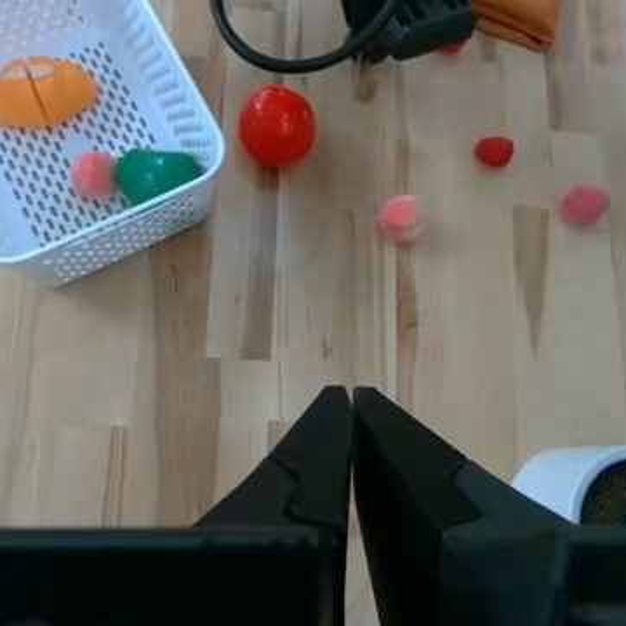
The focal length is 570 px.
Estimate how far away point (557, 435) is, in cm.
40.5
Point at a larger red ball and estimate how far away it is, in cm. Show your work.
Pixel: (273, 126)
Edge pixels: (277, 84), (277, 167)
Apparent size = 167 − 84 = 83 px
True size ≈ 5.6 cm
Depth = focal length × true size / apparent size = 570 × 5.6 / 83 = 38.5 cm
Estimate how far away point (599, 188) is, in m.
0.429
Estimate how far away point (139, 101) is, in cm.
40.8
